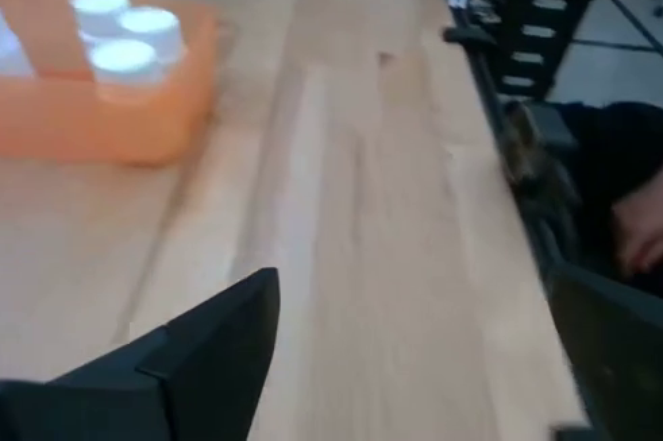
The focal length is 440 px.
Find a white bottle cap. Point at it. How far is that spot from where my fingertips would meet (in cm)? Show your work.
Where the fingertips would meet: pixel (411, 279), depth: about 11.0 cm
White bottle cap: pixel (149, 23), depth: about 28.0 cm
Forward = object depth - fingertip depth = 28.0 - 11.0 = 17.0 cm
Right of the fingertips: about -15.3 cm
Down from the fingertips: about -13.5 cm
Total distance = sqrt(forward^2 + right^2 + down^2) = sqrt(17.0^2 + (-15.3)^2 + (-13.5)^2) = 26.6 cm
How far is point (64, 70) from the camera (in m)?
0.345
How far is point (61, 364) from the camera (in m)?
0.201
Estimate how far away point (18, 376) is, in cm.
19.5
